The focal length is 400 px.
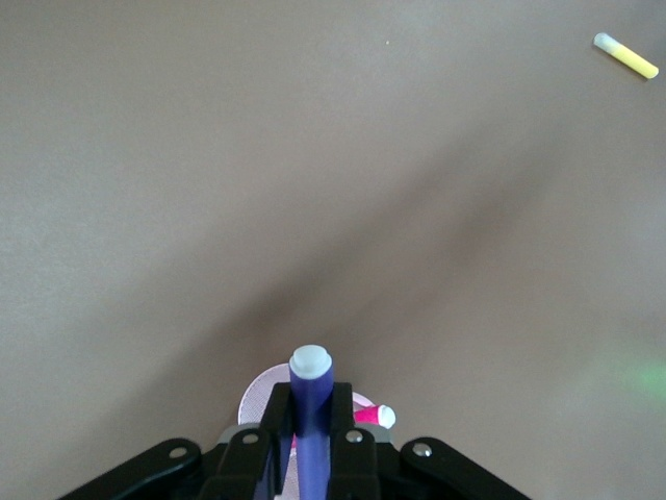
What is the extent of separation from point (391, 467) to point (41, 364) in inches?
10.95

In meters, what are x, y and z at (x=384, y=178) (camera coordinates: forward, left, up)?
(0.401, -0.048, 0.075)

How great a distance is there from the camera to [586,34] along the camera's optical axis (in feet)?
1.77

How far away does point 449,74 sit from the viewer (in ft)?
1.43

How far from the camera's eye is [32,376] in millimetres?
277

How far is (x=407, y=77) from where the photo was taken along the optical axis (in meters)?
0.41

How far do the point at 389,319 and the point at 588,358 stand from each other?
1.067ft

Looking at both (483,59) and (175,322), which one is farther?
(483,59)

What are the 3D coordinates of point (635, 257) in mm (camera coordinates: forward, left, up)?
(586, -438, -5)

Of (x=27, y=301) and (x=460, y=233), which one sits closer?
(x=27, y=301)

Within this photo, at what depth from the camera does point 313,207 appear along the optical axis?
36.9 cm

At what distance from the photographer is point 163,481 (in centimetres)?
10.0

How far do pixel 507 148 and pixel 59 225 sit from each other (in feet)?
1.49

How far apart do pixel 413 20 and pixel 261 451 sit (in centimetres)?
44.0

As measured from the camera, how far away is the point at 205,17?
0.33 metres

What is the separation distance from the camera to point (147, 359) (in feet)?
1.01

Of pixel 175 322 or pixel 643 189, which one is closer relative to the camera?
pixel 175 322
